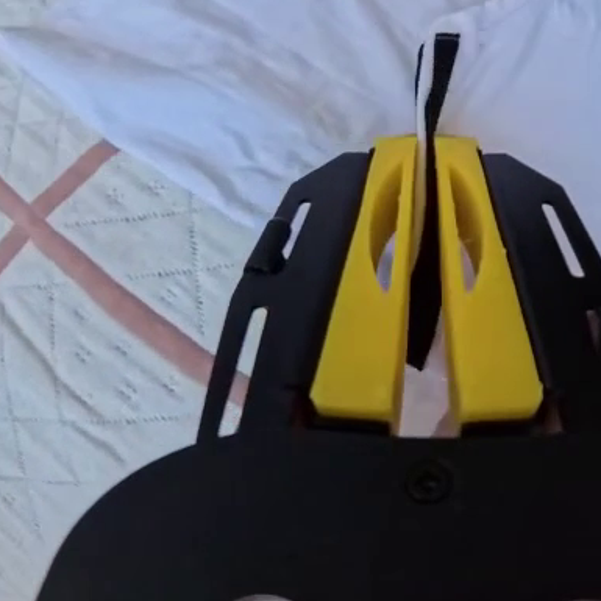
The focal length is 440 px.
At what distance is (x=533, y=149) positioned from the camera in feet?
0.70

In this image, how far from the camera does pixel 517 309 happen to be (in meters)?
0.07

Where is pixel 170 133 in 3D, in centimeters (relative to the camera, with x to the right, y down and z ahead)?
(-7.0, -8.1, 21.6)

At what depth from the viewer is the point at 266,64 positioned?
0.731ft

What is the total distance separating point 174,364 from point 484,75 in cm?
23.1

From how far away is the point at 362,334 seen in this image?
7.8 cm

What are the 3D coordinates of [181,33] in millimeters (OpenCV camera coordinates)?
(-78, -148, 225)

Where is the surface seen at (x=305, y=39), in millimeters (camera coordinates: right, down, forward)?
(-3, -148, 225)

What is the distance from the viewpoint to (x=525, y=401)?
65 millimetres

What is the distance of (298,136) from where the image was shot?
0.22 meters

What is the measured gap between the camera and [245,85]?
0.22 m

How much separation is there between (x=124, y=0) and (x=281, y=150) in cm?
15.1

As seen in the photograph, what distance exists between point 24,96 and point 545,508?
0.947 ft

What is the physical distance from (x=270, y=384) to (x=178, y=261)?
0.473 ft

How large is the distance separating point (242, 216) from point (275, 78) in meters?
0.08

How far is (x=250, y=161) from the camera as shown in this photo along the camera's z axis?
0.703 feet

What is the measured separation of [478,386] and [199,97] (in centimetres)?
21.0

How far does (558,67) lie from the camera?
225 millimetres
